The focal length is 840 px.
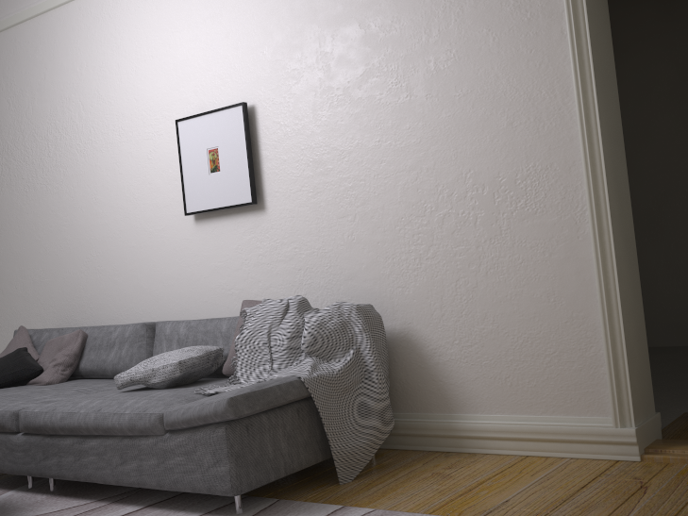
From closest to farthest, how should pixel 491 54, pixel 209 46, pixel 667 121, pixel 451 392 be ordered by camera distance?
pixel 491 54, pixel 451 392, pixel 209 46, pixel 667 121

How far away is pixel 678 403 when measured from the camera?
4.52 metres

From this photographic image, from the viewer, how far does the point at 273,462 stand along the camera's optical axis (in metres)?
3.53

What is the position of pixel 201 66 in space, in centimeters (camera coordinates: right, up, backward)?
(-84, 113, -500)

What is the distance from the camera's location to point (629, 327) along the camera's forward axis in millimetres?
3516

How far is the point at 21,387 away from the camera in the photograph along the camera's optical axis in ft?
16.6

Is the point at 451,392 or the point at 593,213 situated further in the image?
the point at 451,392

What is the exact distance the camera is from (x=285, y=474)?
358 cm

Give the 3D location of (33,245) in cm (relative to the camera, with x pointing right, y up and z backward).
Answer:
(-220, 9, -620)

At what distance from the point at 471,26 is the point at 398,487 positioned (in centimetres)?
210

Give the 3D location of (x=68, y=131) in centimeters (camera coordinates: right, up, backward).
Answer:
(-186, 86, -586)

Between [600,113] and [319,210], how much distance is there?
1.63 m

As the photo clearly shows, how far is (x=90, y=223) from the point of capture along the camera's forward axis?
5.77m

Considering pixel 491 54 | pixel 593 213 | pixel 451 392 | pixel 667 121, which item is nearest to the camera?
pixel 593 213

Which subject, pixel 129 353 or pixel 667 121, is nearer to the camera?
pixel 129 353

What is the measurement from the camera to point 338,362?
12.8 ft

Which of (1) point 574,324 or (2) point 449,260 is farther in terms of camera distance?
(2) point 449,260

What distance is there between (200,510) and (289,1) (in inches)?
104

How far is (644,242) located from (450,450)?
3.49 metres

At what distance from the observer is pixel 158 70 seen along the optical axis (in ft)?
17.2

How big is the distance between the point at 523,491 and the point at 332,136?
207 centimetres

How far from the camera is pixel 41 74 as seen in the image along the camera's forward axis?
601 centimetres

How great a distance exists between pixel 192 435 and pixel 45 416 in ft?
3.31
